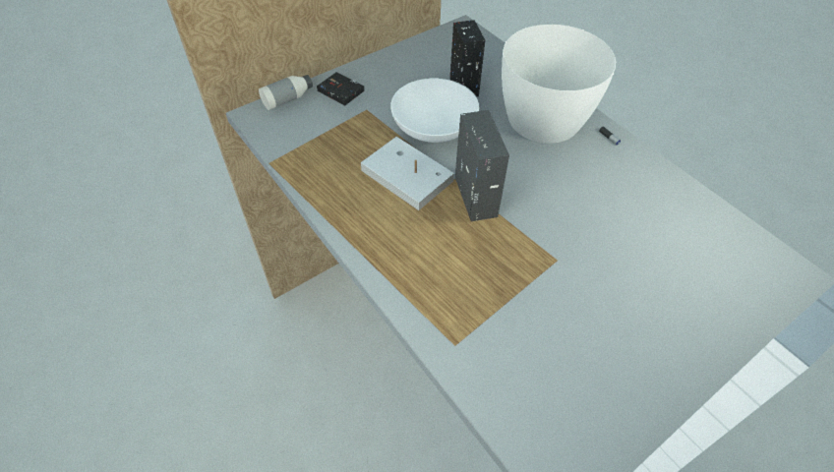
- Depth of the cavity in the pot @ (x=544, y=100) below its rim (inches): 6
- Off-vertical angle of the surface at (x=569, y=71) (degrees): 13
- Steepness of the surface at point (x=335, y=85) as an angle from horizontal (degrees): 0
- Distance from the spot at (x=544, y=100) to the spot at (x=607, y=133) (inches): 8
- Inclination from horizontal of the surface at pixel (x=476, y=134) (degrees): 0
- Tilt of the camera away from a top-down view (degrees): 38
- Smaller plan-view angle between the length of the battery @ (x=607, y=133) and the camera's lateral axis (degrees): 57
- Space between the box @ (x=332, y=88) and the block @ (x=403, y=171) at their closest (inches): 7
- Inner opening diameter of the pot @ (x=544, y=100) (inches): 9
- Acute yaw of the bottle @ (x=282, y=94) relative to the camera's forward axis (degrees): 54
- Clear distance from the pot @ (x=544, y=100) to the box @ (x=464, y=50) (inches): 2
